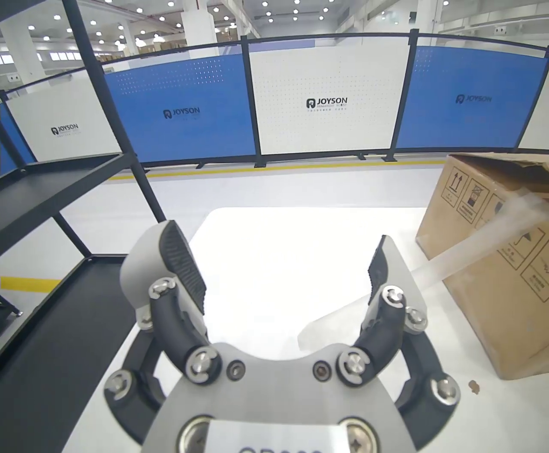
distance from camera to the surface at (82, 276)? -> Approximately 65.0cm.
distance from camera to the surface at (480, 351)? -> Approximately 21.9cm.
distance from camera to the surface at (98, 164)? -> Approximately 43.2cm.
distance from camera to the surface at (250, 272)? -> Approximately 35.0cm.
